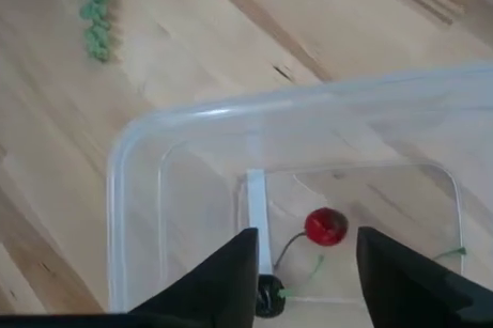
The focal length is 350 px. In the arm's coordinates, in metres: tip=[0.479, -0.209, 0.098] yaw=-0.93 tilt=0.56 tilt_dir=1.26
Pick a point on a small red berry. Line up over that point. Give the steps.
Small red berry: pixel (325, 227)
Spot straight below the gripper: (354, 229)
Offset right in the picture ≈ -0.014 m
Offset up in the picture ≈ 0.002 m
Picture right, in the arm's axes = (cos(yaw), sin(yaw)) = (cos(-0.93), sin(-0.93)) = (0.598, -0.802)
Picture up, in the arm's axes = (-sin(yaw), cos(yaw)) = (0.802, 0.598)
Move = offset right × picture right + offset up × picture up = -0.014 × (0.598, -0.802) + 0.002 × (0.802, 0.598) = (-0.007, 0.012) m
New position = tip + move = (0.479, -0.209) + (-0.007, 0.012) = (0.472, -0.197) m
Length of the move = √((-0.007)² + 0.012²) = 0.014 m
Lined up before moving (within 0.02 m)? 0.014 < 0.02, so yes
